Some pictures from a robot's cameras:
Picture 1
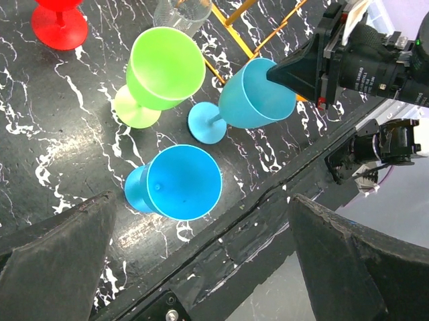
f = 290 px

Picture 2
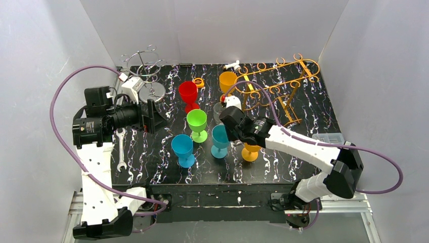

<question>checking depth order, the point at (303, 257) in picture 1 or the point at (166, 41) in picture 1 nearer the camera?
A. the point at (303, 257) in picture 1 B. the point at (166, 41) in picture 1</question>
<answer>A</answer>
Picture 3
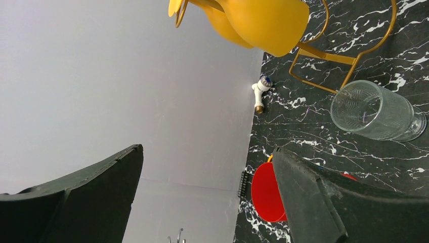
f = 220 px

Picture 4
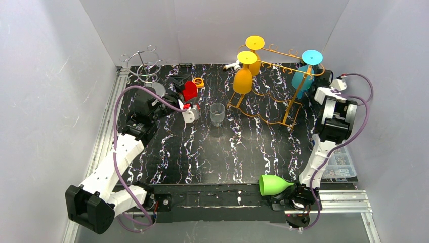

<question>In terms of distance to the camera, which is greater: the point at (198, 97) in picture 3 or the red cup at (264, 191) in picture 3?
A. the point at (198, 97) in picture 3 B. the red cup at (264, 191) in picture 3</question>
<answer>A</answer>
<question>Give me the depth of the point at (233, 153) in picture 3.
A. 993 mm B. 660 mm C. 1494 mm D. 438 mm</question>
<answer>B</answer>
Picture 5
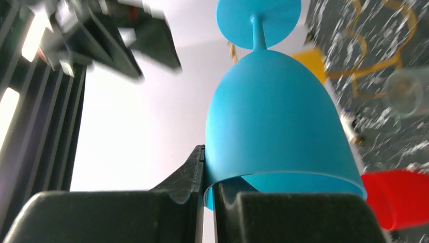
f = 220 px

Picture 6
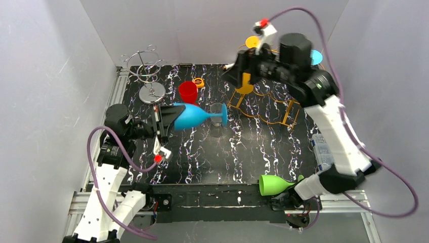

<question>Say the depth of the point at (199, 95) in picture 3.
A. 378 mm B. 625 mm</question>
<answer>B</answer>
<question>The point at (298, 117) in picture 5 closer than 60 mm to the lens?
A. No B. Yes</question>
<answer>A</answer>
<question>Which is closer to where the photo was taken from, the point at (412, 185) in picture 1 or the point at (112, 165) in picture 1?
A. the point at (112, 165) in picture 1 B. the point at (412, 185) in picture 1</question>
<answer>A</answer>
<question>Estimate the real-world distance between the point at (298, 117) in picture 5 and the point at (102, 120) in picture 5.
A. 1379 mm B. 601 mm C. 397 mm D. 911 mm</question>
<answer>D</answer>
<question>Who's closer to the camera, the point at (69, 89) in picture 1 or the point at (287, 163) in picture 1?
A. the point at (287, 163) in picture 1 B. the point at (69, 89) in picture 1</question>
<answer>B</answer>
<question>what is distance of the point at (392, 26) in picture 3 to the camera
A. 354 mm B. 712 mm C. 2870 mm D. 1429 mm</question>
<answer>A</answer>
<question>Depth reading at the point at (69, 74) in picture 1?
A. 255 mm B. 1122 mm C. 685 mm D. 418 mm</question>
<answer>D</answer>
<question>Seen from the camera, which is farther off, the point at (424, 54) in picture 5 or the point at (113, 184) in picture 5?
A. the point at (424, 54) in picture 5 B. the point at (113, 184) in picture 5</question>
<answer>B</answer>
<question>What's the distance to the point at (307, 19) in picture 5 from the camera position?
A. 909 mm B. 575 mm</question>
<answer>A</answer>
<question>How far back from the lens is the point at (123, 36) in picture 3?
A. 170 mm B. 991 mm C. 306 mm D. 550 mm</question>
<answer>D</answer>
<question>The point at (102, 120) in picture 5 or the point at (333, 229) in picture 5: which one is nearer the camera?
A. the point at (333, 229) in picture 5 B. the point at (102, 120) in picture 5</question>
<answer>A</answer>
